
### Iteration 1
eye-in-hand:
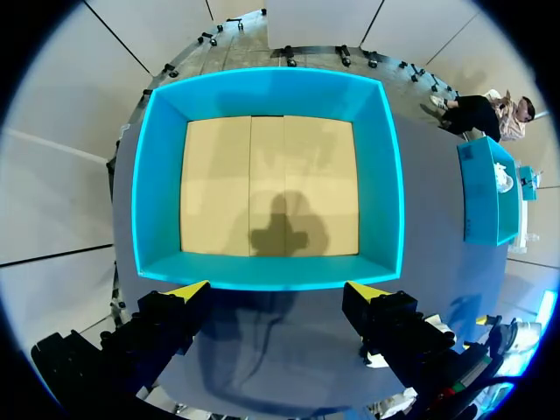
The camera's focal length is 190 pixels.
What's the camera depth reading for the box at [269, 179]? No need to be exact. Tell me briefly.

Around 34 cm.

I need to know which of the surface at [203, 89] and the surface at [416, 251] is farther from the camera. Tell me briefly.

Probably the surface at [416, 251].

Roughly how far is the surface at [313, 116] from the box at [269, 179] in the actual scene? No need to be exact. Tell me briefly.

Roughly 16 cm in a straight line.

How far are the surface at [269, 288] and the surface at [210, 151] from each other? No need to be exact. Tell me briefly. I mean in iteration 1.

28 cm


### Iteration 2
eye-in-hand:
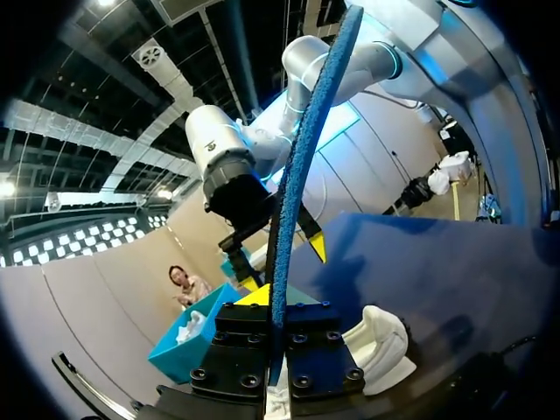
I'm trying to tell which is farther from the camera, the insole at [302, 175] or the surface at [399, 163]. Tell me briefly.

I'd go with the surface at [399, 163].

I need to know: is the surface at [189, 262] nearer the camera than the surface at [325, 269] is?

No.

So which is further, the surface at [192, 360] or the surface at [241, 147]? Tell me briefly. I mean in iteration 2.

The surface at [192, 360], by depth.

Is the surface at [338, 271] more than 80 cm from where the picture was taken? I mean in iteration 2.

No.

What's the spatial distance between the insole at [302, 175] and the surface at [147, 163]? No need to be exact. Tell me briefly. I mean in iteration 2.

About 625 cm.

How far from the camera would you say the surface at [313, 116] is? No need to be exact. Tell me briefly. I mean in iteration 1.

The surface at [313, 116] sits about 33 cm away.

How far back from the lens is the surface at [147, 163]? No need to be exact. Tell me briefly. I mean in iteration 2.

Approximately 454 cm.

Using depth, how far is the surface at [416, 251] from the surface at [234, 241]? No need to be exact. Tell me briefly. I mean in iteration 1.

Straight line: 42 cm.

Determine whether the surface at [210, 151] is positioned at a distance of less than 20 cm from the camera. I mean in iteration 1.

No.

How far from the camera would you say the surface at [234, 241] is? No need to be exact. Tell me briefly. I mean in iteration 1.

Close to 34 cm.

